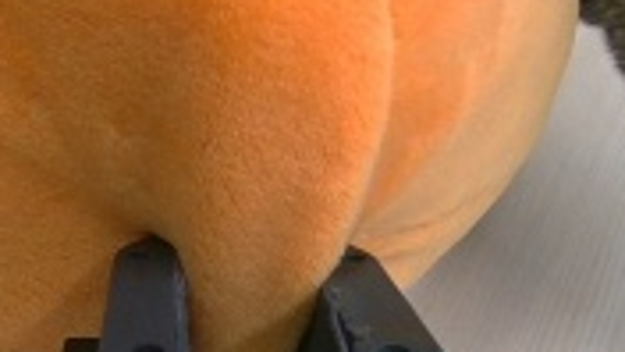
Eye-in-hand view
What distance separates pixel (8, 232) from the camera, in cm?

9.0 cm

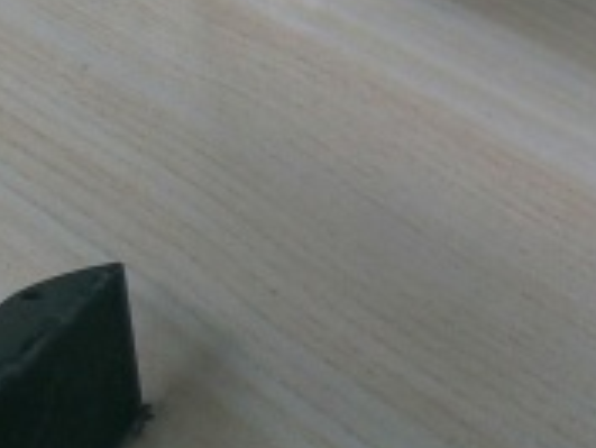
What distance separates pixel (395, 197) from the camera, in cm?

11.2 cm

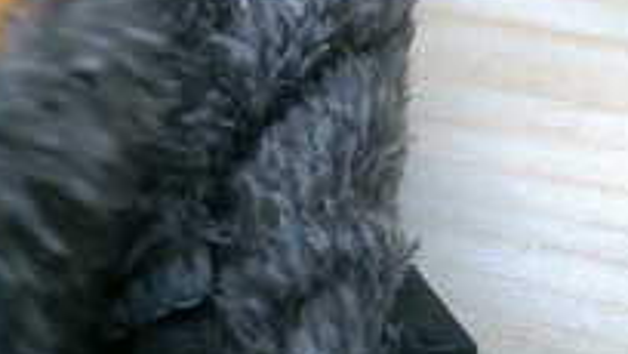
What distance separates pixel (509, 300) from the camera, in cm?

13.1 cm

